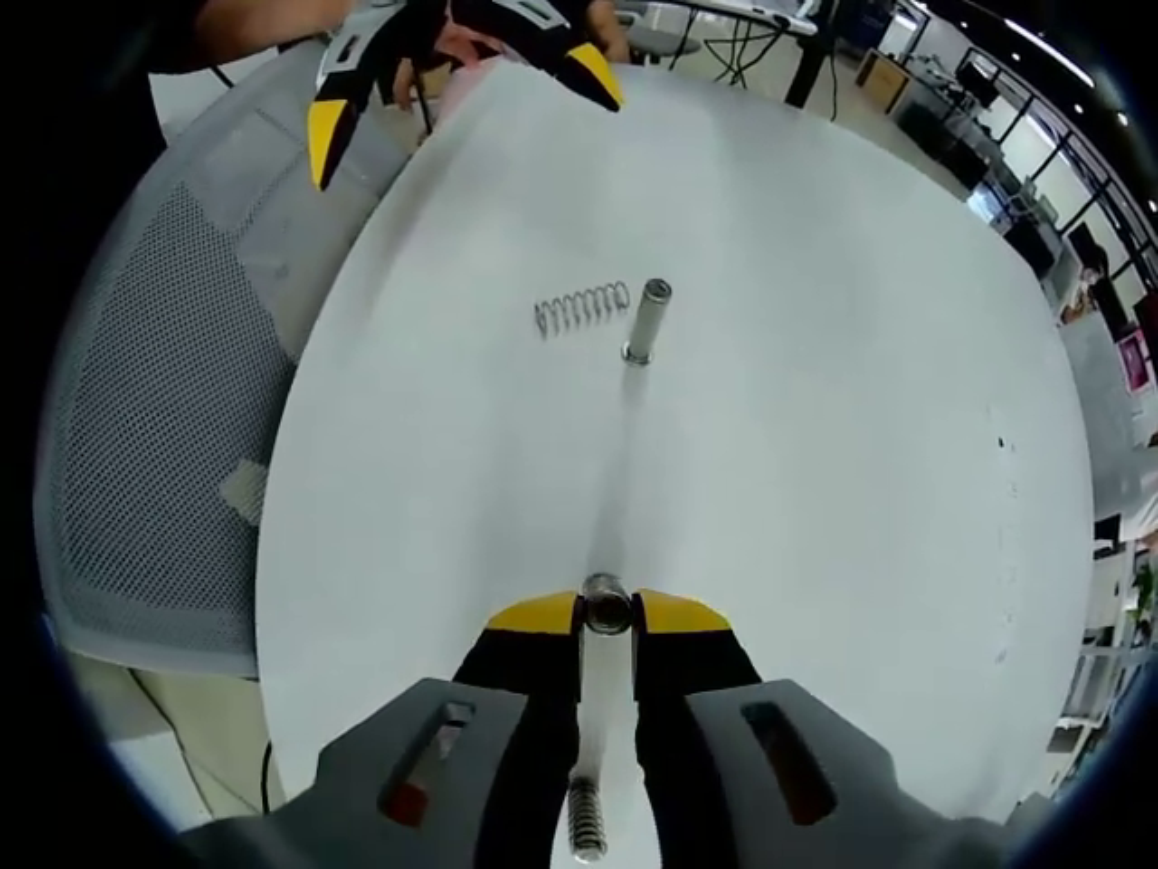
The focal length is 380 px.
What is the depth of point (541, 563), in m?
0.165
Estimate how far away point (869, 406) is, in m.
0.202
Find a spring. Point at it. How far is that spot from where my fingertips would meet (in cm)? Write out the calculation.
Where the fingertips would meet: at (606, 604), depth: about 12.5 cm
Spring: at (569, 312), depth: about 20.5 cm
Ahead = object depth - fingertip depth = 20.5 - 12.5 = 8.0 cm
Right of the fingertips: about -1.8 cm
Down from the fingertips: about -12.6 cm
Total distance = sqrt(ahead^2 + right^2 + down^2) = sqrt(8.0^2 + (-1.8)^2 + (-12.6)^2) = 15.0 cm
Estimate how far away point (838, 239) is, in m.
0.249
